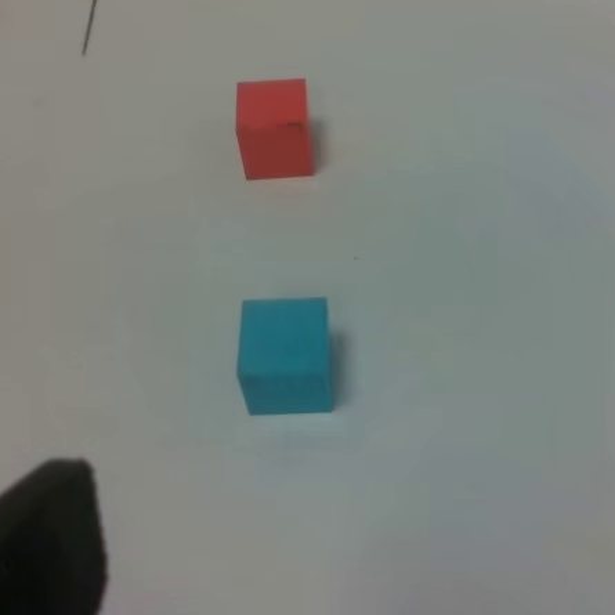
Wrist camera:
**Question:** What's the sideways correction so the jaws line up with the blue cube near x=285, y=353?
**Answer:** 3.7 cm left

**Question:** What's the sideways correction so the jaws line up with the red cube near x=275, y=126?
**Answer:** 5.0 cm left

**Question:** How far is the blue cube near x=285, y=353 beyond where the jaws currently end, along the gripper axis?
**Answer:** 22.8 cm

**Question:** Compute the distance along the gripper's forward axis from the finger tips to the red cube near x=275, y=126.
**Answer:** 35.0 cm

